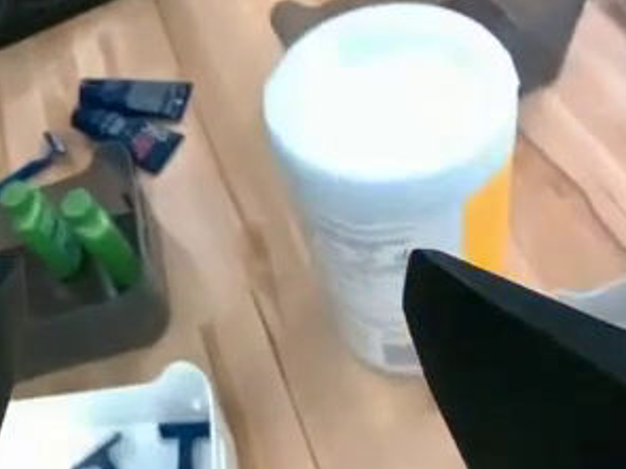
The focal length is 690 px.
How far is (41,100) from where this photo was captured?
0.650 metres

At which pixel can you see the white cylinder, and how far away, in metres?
(396, 178), 0.282 metres

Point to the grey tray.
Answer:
[32, 294]

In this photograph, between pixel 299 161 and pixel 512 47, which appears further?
pixel 512 47

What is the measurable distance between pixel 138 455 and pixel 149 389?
2.22 inches

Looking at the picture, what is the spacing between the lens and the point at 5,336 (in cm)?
8.9

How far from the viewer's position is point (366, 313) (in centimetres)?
38.2

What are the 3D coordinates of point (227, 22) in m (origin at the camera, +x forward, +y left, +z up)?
(0.663, 0.083, 0.209)

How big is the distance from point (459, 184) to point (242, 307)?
0.808ft

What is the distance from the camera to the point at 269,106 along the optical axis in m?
0.309

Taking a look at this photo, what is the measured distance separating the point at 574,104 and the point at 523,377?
499 mm

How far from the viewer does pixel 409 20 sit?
0.323m

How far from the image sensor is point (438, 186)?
287mm

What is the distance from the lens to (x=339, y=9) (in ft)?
1.824

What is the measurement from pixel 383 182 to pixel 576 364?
0.206 m

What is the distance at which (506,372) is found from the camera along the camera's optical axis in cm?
9.2

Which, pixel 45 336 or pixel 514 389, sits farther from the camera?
pixel 45 336

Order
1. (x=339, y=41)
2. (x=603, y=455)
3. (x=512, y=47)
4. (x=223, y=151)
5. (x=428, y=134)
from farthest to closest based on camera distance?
(x=223, y=151)
(x=512, y=47)
(x=339, y=41)
(x=428, y=134)
(x=603, y=455)

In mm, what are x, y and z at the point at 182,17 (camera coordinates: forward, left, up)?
(676, 131, 220)
